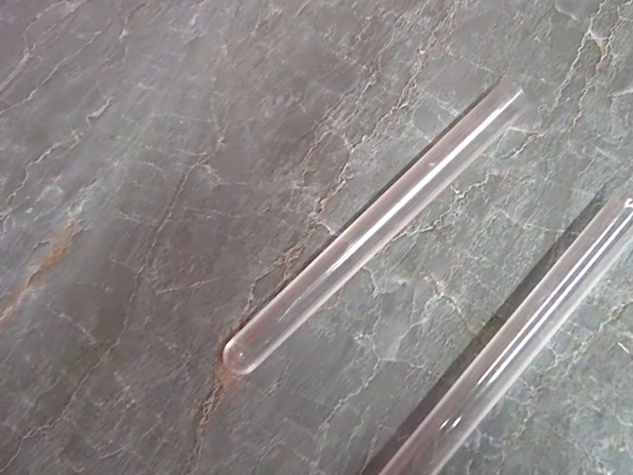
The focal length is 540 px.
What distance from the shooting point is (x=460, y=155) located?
0.716ft

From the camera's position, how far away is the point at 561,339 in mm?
180

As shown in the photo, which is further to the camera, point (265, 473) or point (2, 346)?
point (2, 346)

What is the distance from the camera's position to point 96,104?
293 millimetres

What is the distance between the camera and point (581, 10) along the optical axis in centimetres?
22.3

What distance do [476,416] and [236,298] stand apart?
10.4 centimetres

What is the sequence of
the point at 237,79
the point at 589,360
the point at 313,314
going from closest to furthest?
the point at 589,360 < the point at 313,314 < the point at 237,79

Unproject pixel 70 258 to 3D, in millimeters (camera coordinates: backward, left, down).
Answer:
(-264, 103, 8)

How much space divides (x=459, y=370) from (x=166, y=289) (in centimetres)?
12.5

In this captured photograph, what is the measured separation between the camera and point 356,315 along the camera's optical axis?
0.690 feet

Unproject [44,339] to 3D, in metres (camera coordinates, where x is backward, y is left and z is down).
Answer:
(-0.253, 0.108, 0.039)

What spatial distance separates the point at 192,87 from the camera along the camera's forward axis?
278mm

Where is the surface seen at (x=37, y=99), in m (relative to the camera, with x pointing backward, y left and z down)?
(-0.307, 0.135, -0.065)

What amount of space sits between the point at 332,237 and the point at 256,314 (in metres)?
0.041

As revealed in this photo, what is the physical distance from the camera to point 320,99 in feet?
0.826

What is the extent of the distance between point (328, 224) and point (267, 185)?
0.034 meters

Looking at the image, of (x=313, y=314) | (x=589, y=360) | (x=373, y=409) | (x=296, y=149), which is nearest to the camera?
(x=589, y=360)

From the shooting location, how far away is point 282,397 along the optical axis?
0.209 meters

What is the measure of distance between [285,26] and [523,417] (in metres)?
0.201

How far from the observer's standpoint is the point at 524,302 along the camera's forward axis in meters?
0.189

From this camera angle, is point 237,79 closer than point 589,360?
No

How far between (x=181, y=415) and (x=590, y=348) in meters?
0.153

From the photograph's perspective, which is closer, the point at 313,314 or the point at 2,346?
the point at 313,314
